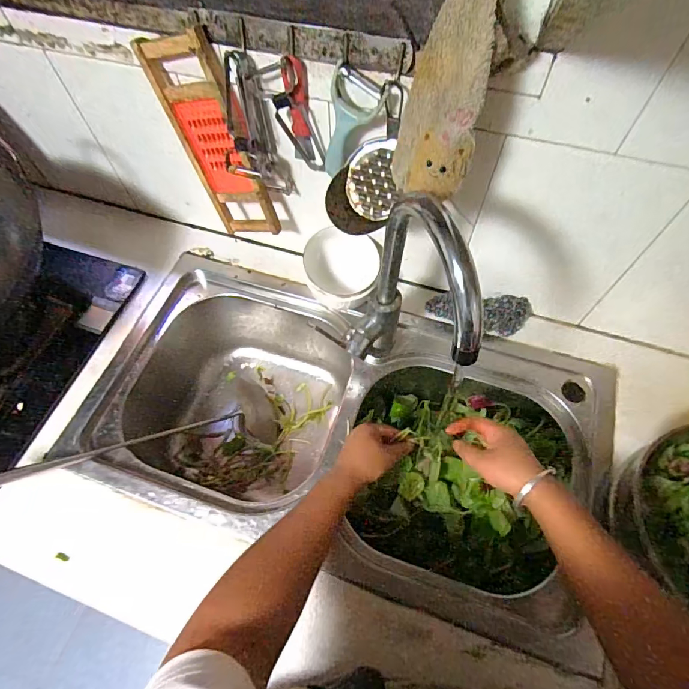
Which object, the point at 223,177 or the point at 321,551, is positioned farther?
the point at 223,177

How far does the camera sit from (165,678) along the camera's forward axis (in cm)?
28.3

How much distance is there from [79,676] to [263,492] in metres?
0.900

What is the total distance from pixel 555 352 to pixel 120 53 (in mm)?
696

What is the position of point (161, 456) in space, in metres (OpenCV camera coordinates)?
(-0.317, 0.194, 0.727)

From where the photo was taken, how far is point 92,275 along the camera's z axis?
2.257 ft

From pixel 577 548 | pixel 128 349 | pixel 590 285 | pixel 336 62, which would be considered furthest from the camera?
pixel 128 349

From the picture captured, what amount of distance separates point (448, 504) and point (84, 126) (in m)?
0.768

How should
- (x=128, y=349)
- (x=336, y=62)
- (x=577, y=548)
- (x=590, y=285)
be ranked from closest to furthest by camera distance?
(x=577, y=548) → (x=336, y=62) → (x=590, y=285) → (x=128, y=349)

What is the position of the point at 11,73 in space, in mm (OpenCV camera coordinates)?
(-474, -386, 597)

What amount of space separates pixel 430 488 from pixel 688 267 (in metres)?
0.422

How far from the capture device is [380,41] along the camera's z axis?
1.347 ft

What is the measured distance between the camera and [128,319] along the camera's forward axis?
0.676m

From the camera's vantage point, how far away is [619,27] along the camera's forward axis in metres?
0.340

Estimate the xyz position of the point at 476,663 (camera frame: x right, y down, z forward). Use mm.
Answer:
(142, 343, 450)

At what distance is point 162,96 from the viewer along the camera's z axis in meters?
0.505

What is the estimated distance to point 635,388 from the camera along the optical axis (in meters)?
0.603

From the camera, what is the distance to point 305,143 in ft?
1.760

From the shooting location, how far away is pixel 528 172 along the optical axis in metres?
0.472

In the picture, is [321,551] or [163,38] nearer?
[321,551]

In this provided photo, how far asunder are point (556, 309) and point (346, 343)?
0.328 m

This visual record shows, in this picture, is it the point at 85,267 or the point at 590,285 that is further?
the point at 85,267

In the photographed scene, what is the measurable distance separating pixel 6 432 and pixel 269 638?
0.510m
